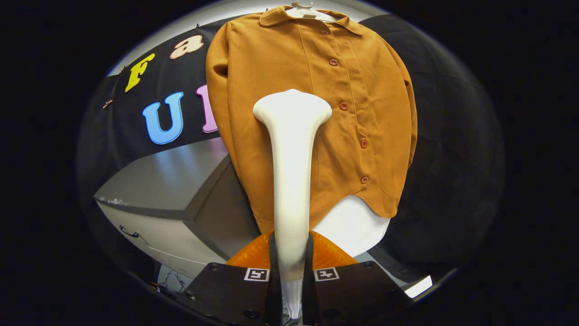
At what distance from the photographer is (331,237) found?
1.024ft

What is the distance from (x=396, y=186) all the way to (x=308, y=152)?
0.922 feet

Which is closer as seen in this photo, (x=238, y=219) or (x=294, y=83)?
(x=294, y=83)

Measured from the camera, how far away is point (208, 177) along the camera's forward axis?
154 mm

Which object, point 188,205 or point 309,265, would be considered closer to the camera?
point 309,265

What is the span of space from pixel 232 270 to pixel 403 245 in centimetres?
100.2

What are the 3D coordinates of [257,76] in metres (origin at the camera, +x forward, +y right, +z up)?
(0.185, -0.056, 0.165)

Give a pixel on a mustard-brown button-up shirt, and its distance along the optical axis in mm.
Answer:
(280, 67), 184 mm

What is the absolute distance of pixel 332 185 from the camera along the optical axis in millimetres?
264

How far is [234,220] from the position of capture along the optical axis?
0.669 ft

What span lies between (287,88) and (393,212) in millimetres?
381

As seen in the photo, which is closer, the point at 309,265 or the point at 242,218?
the point at 309,265

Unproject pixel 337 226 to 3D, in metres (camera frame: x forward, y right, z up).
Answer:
(0.301, 0.100, -0.148)

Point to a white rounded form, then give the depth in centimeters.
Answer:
(358,226), 31.4 centimeters

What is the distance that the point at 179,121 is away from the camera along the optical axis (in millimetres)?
597

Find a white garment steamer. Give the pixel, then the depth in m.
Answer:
(290,171), 0.125 m

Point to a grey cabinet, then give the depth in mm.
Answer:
(167, 195), 121 mm

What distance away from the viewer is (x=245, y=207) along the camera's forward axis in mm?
269

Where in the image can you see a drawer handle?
[129,232]

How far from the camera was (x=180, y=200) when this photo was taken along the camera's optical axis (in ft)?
0.361

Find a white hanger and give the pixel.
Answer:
(302, 9)

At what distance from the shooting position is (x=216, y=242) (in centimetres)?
13.1

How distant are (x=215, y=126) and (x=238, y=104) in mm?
594
